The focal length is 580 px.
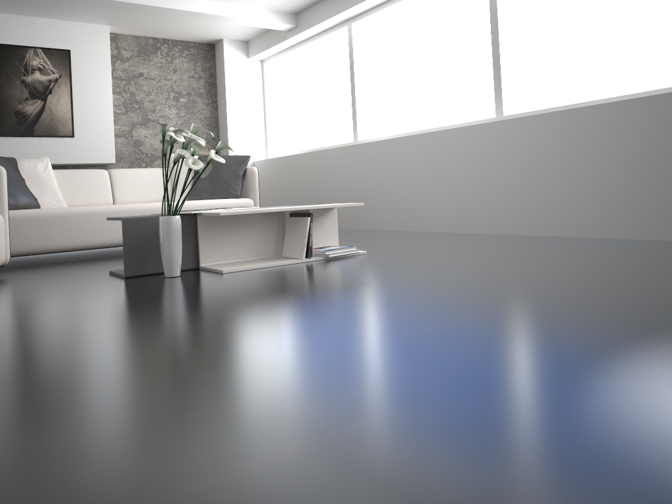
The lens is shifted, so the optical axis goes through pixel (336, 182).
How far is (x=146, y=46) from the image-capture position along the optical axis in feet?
24.1

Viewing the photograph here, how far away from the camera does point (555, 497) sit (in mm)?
706

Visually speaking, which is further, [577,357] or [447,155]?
[447,155]

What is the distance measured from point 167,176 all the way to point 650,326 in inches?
86.6

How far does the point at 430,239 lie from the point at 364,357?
301 centimetres

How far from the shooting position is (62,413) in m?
1.09

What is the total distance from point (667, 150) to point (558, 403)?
2.92 meters

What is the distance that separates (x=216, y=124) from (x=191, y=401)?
6.98 m

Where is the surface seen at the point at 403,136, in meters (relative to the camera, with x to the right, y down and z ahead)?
(0.65, -0.45, 5.62)

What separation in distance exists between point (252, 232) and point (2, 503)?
8.71 feet

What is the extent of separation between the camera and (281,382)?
1194 millimetres

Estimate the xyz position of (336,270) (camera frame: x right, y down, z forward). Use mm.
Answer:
(5, 437, 2865)

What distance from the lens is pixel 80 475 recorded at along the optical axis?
32.7 inches

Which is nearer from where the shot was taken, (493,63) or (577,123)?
(577,123)

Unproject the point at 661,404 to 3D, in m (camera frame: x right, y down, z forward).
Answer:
(0.55, 0.38, 0.98)

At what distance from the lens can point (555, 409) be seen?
3.21ft

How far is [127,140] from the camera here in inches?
282

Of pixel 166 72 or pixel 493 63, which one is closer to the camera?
pixel 493 63

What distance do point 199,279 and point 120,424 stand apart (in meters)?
1.80

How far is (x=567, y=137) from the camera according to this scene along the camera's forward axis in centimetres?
394

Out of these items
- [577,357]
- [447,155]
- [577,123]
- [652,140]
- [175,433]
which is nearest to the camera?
[175,433]

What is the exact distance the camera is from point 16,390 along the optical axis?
1.23 m

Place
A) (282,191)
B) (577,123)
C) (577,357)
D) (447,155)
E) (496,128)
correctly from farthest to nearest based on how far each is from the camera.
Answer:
(282,191) → (447,155) → (496,128) → (577,123) → (577,357)
